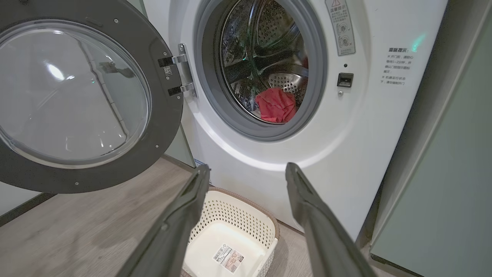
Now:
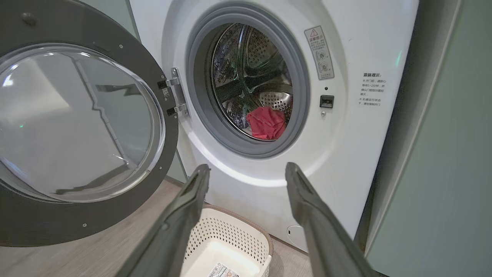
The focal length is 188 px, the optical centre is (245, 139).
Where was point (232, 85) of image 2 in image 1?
[241, 66]
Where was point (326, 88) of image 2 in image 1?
[345, 65]
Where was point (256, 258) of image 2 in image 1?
[261, 241]
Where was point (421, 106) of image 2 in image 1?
[449, 86]
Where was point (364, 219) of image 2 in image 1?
[374, 206]
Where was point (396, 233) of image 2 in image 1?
[407, 221]
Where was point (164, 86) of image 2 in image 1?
[168, 63]
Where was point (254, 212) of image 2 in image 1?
[260, 196]
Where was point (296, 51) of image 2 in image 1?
[315, 24]
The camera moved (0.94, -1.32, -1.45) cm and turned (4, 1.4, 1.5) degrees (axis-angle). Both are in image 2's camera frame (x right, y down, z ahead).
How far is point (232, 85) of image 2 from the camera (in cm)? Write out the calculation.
Match in image 1: (241, 66)
Lens distortion: small
Corrected for the turn = (241, 66) rotated by (-4, -1.4, -1.5) degrees = (235, 81)
Shift in y = 81 − 85 = -4 px, too small to triangulate
Estimated depth ≈ 71.7 cm
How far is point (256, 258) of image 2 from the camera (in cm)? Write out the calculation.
Match in image 1: (261, 241)
Lens distortion: small
Corrected for the turn = (261, 241) rotated by (-4, -1.4, -1.5) degrees = (260, 258)
Shift in x = 260 − 256 = 4 px, too small to triangulate
Estimated depth ≈ 54.7 cm
